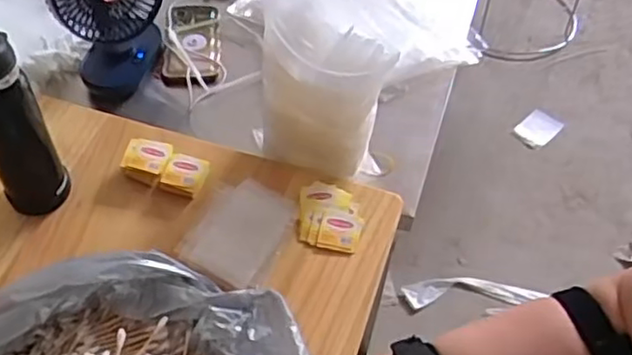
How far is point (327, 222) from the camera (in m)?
0.727
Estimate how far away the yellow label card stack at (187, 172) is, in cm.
75.0
